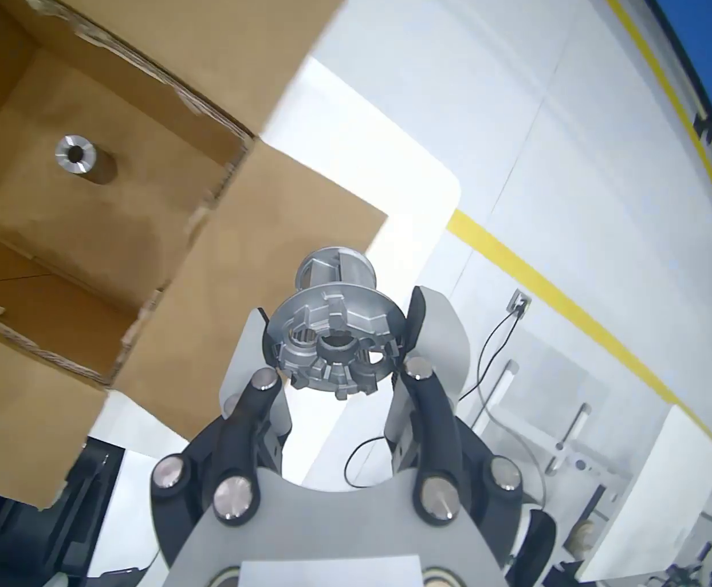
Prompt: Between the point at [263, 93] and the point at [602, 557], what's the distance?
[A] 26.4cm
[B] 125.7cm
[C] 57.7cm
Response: [B]

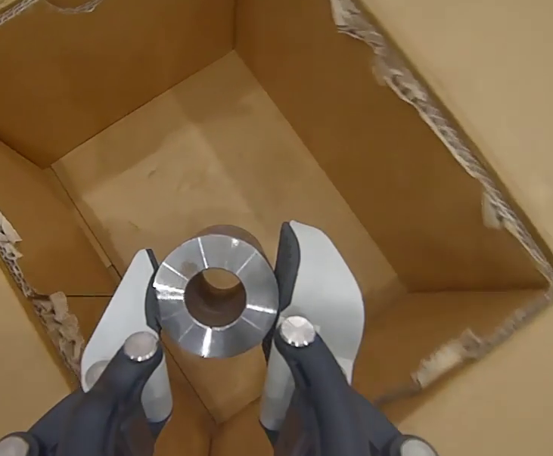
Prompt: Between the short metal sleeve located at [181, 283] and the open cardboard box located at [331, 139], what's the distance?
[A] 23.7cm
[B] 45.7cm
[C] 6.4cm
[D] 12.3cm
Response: [A]

